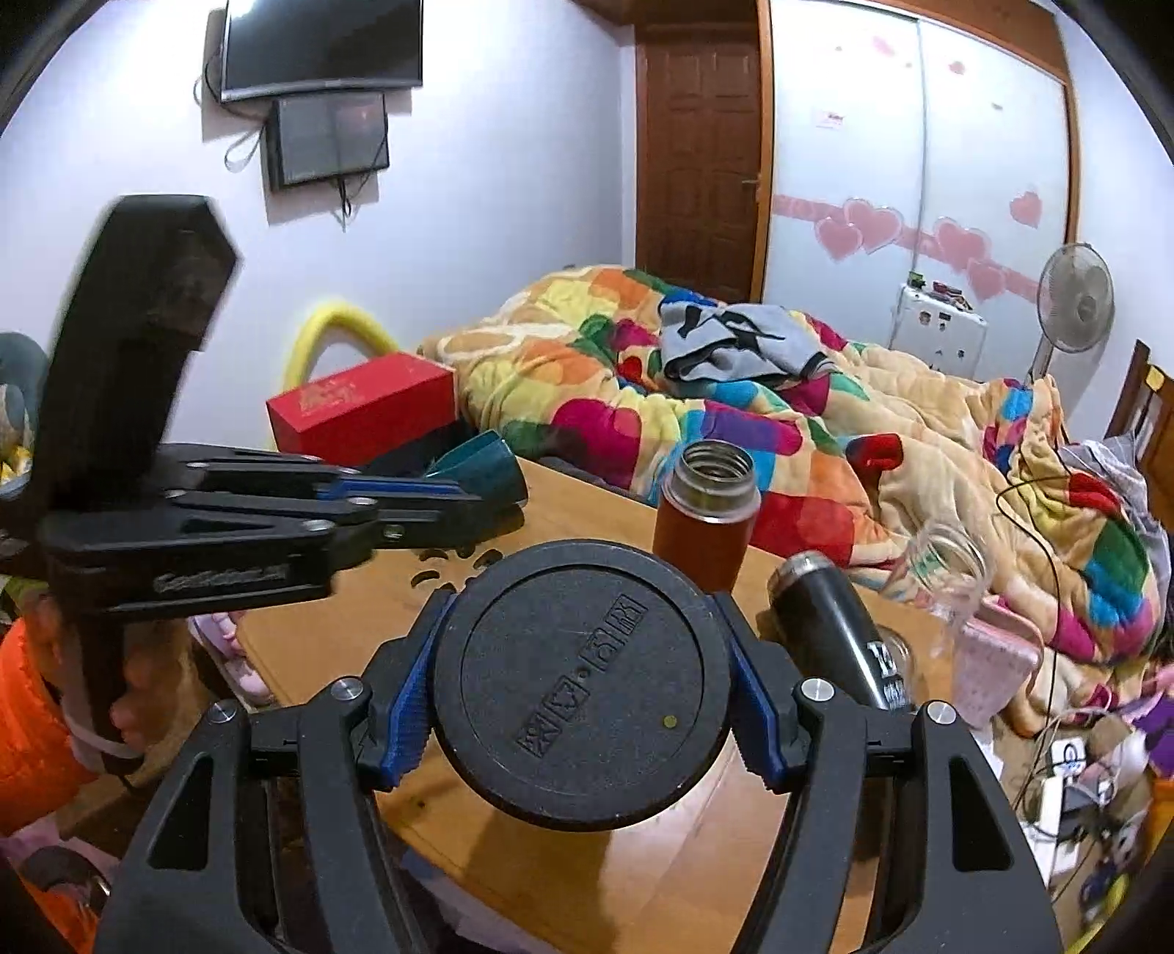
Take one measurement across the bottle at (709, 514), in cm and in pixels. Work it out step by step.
Physical size ~ 5.7 cm
Endpoints: (659, 500), (753, 528)
Size in the image = sqrt((753 - 659)**2 + (528 - 500)**2) = 98 px
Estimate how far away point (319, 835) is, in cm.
4.0
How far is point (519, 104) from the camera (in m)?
1.51
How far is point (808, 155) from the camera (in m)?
1.43
